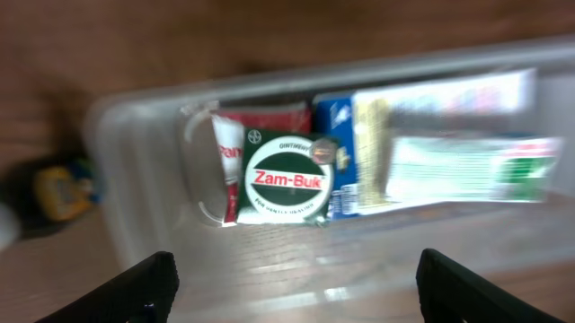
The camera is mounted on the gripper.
What would you say the width of the green Zam-Buk box is? Answer in cm.
5.8 cm
Identify the one closer to the camera: the container near column 260, row 272 or the green Zam-Buk box.
the green Zam-Buk box
